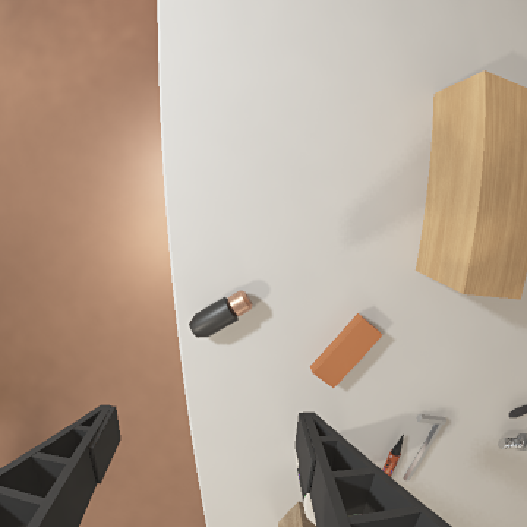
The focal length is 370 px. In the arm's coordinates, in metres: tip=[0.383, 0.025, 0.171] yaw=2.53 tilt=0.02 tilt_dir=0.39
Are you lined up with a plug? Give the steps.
Plug: pixel (220, 315)
Going straight down, the gripper lands at: (221, 325)
Error right in the picture ~ 0.000 m
Error up in the picture ~ 0.015 m
Picture right, in the arm's axes = (cos(yaw), sin(yaw)) = (cos(2.53), sin(2.53)) = (-0.819, 0.574)
Picture up, in the arm's axes = (-sin(yaw), cos(yaw)) = (-0.574, -0.819)
Move = error right * picture right + error up * picture up = 0.000 * (-0.819, 0.574) + 0.015 * (-0.574, -0.819) = (-0.009, -0.012) m
New position = tip + move = (0.383, 0.025) + (-0.009, -0.012) = (0.374, 0.013) m
Length of the move = sqrt((-0.009)**2 + (-0.012)**2) = 0.015 m
Lined up (within 0.02 m)? 0.015 < 0.02, so yes
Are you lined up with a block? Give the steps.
Block: pixel (346, 350)
Going straight down, the gripper lands at: (221, 325)
Error right in the picture ~ 0.092 m
Error up in the picture ~ -0.014 m
Picture right, in the arm's axes = (cos(yaw), sin(yaw)) = (cos(2.53), sin(2.53)) = (-0.819, 0.574)
Picture up, in the arm's axes = (-sin(yaw), cos(yaw)) = (-0.574, -0.819)
Move = error right * picture right + error up * picture up = 0.092 * (-0.819, 0.574) + (-0.014) * (-0.574, -0.819) = (-0.067, 0.064) m
New position = tip + move = (0.383, 0.025) + (-0.067, 0.064) = (0.316, 0.089) m
Length of the move = sqrt((-0.067)**2 + 0.064**2) = 0.093 m
Lined up (within 0.02 m)? 0.093 >= 0.02, so no
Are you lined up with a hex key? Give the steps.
Hex key: pixel (426, 442)
Going straight down, the gripper lands at: (221, 325)
Error right in the picture ~ 0.190 m
Error up in the picture ~ -0.117 m
Picture right, in the arm's axes = (cos(yaw), sin(yaw)) = (cos(2.53), sin(2.53)) = (-0.819, 0.574)
Picture up, in the arm's axes = (-sin(yaw), cos(yaw)) = (-0.574, -0.819)
Move = error right * picture right + error up * picture up = 0.190 * (-0.819, 0.574) + (-0.117) * (-0.574, -0.819) = (-0.088, 0.205) m
New position = tip + move = (0.383, 0.025) + (-0.088, 0.205) = (0.295, 0.230) m
Length of the move = sqrt((-0.088)**2 + 0.205**2) = 0.223 m
Lined up (within 0.02 m)? 0.223 >= 0.02, so no
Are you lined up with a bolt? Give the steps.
Bolt: pixel (517, 442)
Going straight down, the gripper lands at: (221, 325)
Error right in the picture ~ 0.311 m
Error up in the picture ~ -0.136 m
Picture right, in the arm's axes = (cos(yaw), sin(yaw)) = (cos(2.53), sin(2.53)) = (-0.819, 0.574)
Picture up, in the arm's axes = (-sin(yaw), cos(yaw)) = (-0.574, -0.819)
Move = error right * picture right + error up * picture up = 0.311 * (-0.819, 0.574) + (-0.136) * (-0.574, -0.819) = (-0.177, 0.290) m
New position = tip + move = (0.383, 0.025) + (-0.177, 0.290) = (0.206, 0.315) m
Length of the move = sqrt((-0.177)**2 + 0.290**2) = 0.340 m
Lined up (within 0.02 m)? 0.340 >= 0.02, so no
